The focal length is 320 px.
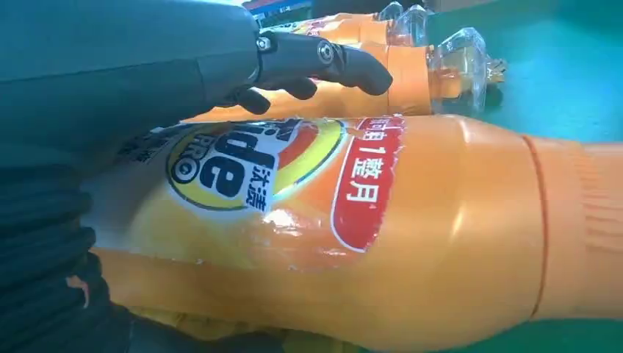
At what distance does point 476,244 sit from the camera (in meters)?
0.077
